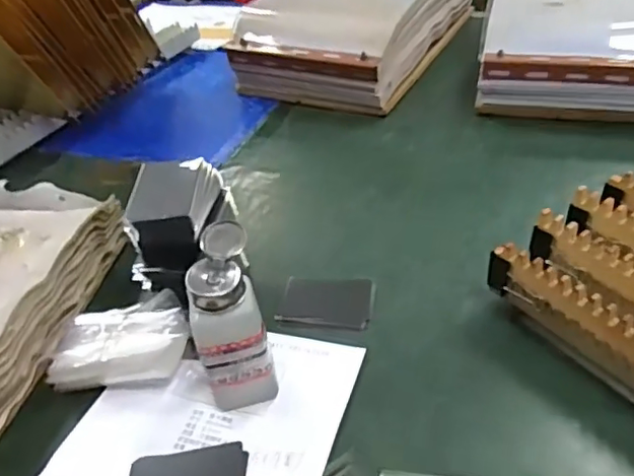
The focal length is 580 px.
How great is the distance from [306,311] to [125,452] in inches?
7.95

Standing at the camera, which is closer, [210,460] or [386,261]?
[210,460]

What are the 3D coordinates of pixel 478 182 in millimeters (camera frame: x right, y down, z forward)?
(195, -67, 689)

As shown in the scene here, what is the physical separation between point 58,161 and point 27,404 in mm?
430

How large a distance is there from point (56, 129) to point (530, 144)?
0.674 meters

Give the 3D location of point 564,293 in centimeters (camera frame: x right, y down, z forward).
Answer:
(19.8, 4.4, 44.8)

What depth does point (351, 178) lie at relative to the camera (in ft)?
2.406

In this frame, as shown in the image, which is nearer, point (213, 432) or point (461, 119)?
point (213, 432)

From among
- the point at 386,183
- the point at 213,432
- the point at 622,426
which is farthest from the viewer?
the point at 386,183

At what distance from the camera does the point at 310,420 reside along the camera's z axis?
0.465m

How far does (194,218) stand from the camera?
51.9 cm

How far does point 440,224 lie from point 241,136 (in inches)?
14.34

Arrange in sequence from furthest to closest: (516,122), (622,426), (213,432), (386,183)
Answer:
1. (516,122)
2. (386,183)
3. (213,432)
4. (622,426)

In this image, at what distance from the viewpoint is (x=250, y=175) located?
760mm

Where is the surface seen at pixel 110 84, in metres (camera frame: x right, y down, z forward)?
(-0.308, -0.229, 0.902)

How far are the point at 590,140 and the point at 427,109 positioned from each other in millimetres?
230

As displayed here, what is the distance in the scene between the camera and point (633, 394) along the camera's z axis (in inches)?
16.77

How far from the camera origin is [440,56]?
0.960 m

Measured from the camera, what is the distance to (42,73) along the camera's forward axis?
2.675 ft

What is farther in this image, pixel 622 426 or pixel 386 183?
pixel 386 183

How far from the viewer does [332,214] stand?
0.680m

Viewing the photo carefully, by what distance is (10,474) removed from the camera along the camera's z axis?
1.507 ft

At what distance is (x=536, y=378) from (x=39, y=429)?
412 mm
